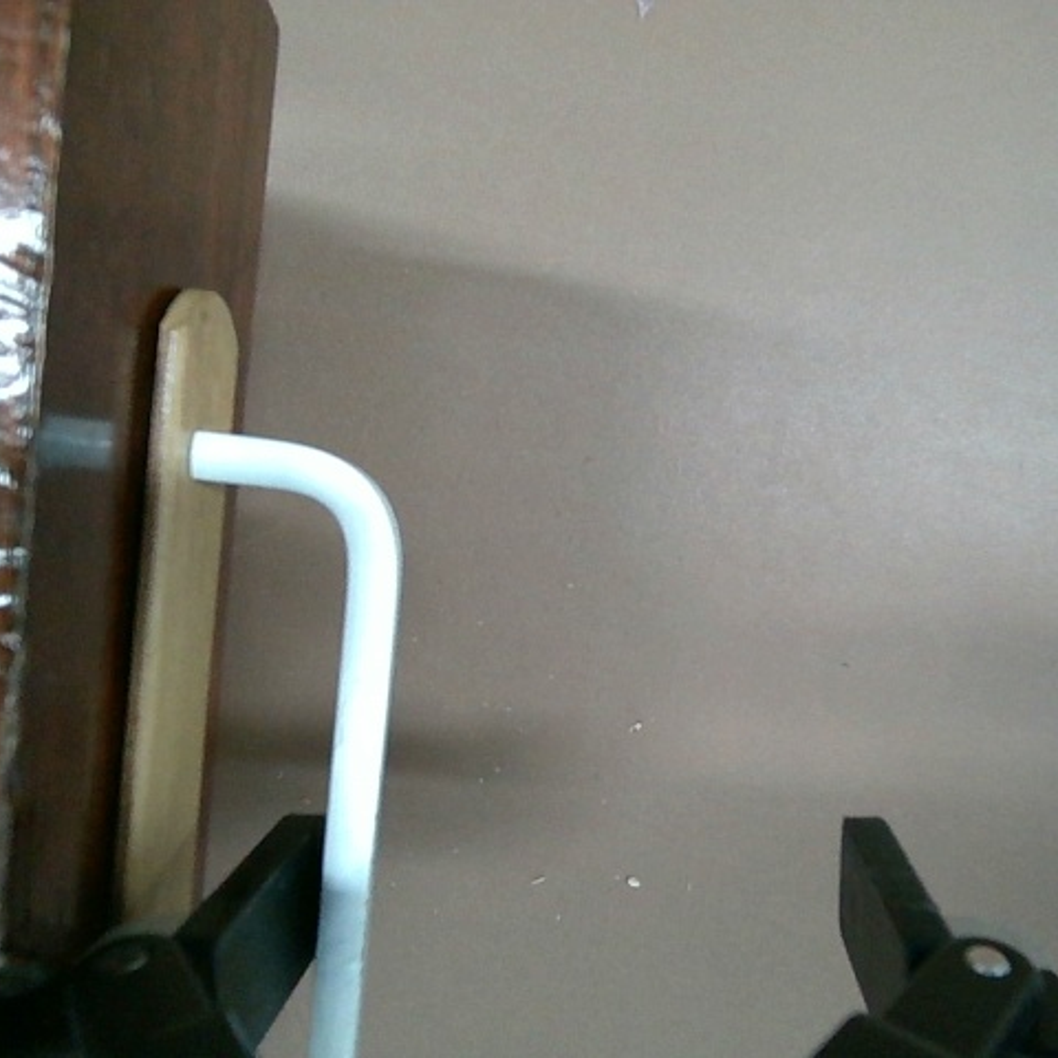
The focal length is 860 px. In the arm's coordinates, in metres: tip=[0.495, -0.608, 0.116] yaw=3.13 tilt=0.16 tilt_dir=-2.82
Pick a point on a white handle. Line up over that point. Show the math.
White handle: pixel (221, 457)
Spot straight below the gripper: (556, 712)
Error right in the image ≈ -0.055 m
Error up in the image ≈ 0.076 m
Image right, in the arm's axes = (cos(yaw), sin(yaw)) = (cos(3.13), sin(3.13)) = (-1.000, 0.012)
Image up, in the arm's axes = (-sin(yaw), cos(yaw)) = (-0.012, -1.000)
Move = error right × image right + error up × image up = -0.055 × (-1.000, 0.012) + 0.076 × (-0.012, -1.000) = (0.054, -0.077) m
Target = tip + move = (0.495, -0.608) + (0.054, -0.077) = (0.549, -0.685) m
Length of the move = √(0.054² + (-0.077)²) = 0.094 m
Lined up already (within 0.02 m)? 0.094 ≥ 0.02, so no
